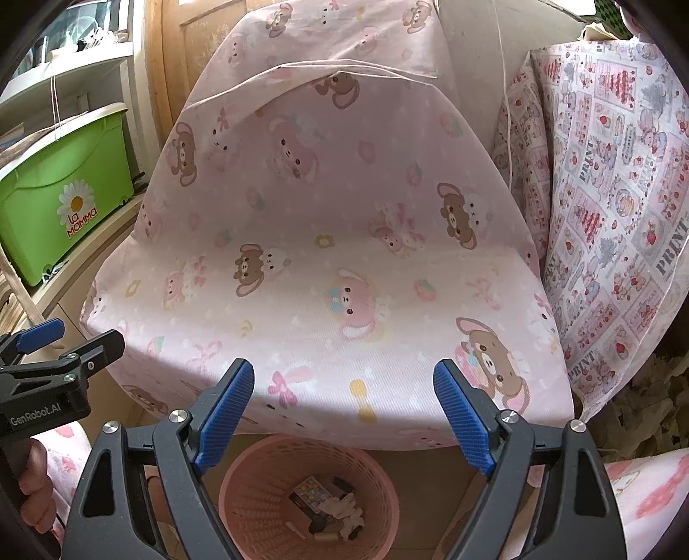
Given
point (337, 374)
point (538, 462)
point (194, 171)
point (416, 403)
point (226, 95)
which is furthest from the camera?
point (194, 171)

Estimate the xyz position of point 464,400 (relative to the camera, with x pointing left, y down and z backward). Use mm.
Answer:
(-42, 39, -80)

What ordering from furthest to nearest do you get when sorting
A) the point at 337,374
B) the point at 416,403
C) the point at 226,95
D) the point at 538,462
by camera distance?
the point at 226,95
the point at 337,374
the point at 416,403
the point at 538,462

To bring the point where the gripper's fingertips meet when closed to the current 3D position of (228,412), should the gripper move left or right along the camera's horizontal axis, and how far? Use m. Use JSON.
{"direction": "left", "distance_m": 0.043}

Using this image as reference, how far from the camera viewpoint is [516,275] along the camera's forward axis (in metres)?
0.26

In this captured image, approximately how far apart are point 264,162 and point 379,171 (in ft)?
0.45

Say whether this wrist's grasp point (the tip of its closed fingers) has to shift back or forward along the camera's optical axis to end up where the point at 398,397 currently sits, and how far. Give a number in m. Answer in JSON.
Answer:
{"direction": "forward", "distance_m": 0.039}

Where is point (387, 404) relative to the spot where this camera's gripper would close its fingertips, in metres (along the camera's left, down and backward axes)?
(-0.028, 0.040, -0.036)

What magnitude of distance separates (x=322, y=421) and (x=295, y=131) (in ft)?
0.92

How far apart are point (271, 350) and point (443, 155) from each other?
28.1cm

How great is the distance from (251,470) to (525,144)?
673mm

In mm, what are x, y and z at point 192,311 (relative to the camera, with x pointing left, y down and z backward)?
(155, 21, -238)

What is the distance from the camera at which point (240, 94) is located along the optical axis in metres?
0.22

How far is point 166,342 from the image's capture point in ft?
0.68

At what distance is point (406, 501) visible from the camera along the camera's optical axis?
1.318ft

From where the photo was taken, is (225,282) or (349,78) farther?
(225,282)

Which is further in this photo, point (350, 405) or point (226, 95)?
point (226, 95)

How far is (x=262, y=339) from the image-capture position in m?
0.21

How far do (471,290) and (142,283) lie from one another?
1.307 ft

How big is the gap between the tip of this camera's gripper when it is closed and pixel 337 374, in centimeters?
6.2

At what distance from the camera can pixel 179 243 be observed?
12.91 inches

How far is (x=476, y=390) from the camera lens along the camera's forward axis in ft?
0.28

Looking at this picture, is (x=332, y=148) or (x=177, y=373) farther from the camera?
(x=332, y=148)

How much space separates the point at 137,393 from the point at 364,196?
47.6 cm

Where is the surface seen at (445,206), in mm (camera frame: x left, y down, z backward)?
(-129, -107, -308)

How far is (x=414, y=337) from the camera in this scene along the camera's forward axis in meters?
0.21

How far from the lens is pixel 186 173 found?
31.4 centimetres
